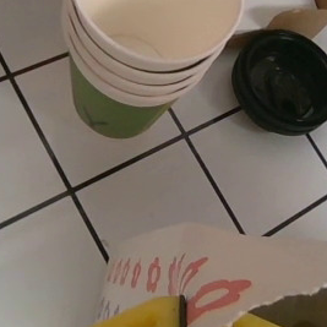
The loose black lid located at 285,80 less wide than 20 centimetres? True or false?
True

